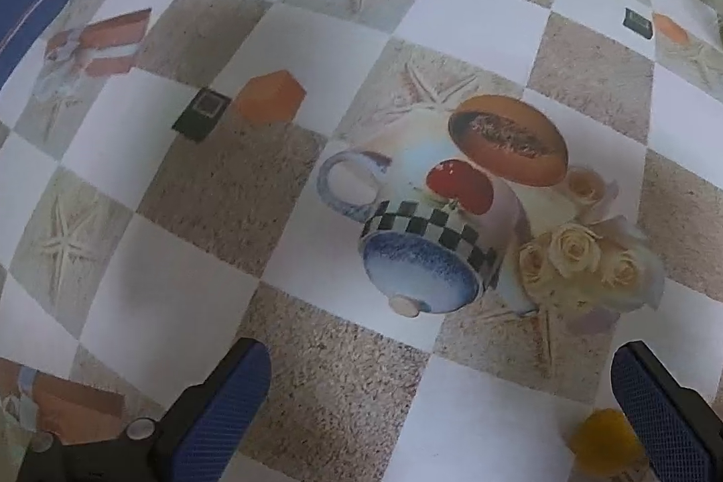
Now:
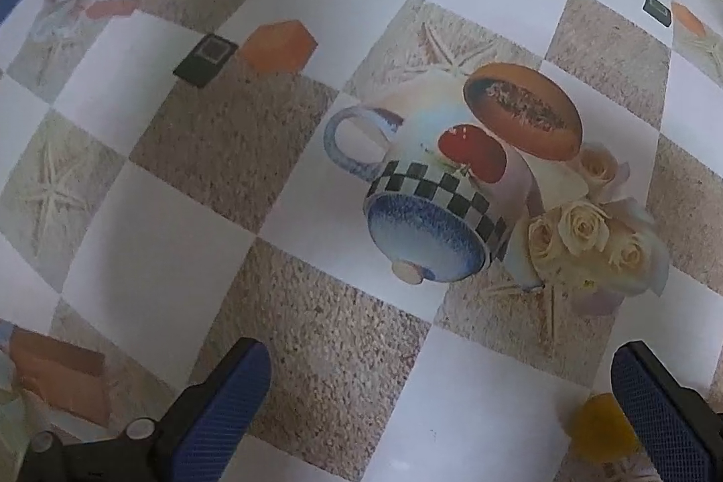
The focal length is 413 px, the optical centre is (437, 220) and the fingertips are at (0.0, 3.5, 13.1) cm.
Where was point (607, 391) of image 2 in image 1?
[610, 406]
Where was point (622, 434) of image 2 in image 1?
[628, 447]
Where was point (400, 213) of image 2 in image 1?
[394, 250]
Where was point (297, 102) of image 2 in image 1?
[289, 150]
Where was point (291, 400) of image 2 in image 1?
[301, 432]
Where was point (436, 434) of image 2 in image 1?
[441, 457]
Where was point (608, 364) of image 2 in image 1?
[607, 372]
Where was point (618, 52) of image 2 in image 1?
[601, 71]
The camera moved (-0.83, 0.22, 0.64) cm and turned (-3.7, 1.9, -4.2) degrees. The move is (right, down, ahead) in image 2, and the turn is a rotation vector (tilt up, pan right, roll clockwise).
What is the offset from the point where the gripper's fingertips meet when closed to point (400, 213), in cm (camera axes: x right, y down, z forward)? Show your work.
In image 1: (394, 250)
Lens distortion: small
Without the rotation = (394, 250) rotated by (3.7, -1.9, 4.2) degrees = (379, 220)
Shift in x = 379 − 400 = -21 px
Pixels from centre = 379 − 437 = -58 px
Depth = (focal length × move right − pixels from centre × move ahead) / shift = (413 × (-0.83) − (-58) × 0.64) / (-21) = (-342.79 − (-37.12)) / (-21) = -305.67 / (-21) = 14.6 cm
Right of the camera = (x − centre x) × depth / focal length = (400 − 437) × 14.6 / 413 = -1.3 cm
Down from the camera = (y − centre y) × depth / focal length = (213 − 220) × 14.6 / 413 = -0.2 cm
From the fingertips = (right, down, depth) − fingertips = (-1.3, -0.2, 14.6) − (0.0, 3.5, 13.1) = (-1.3, -3.7, 1.5) cm
Between the fingers? no
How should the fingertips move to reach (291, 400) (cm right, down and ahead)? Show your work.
In image 1: (301, 432)
Lens distortion: too large to triangulate
Estimated depth ≈ 11.8 cm
Right of the camera ≈ -4.7 cm
Down from the camera ≈ 5.8 cm
From the fingertips = (right, down, depth) − fingertips = (-4.7, 5.8, 11.8) − (0.0, 3.5, 13.1) = (-4.7, 2.3, -1.3) cm
Between the fingers? no
